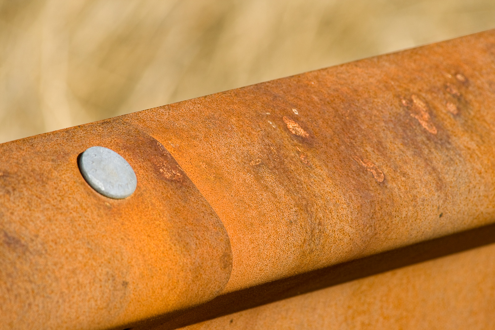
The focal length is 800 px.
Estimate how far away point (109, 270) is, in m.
0.381
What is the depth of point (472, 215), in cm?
52.5
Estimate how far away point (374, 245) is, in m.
0.484
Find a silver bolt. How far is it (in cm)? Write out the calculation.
Pixel: (107, 173)
Opposite edges: (82, 153), (133, 192)
Apparent size = √((133 − 82)² + (192 − 153)²) = 64 px
Real size ≈ 3.2 cm
Distance from the camera = focal length × real size ÷ apparent size = 800 × 3.2 ÷ 64 = 40.0 cm
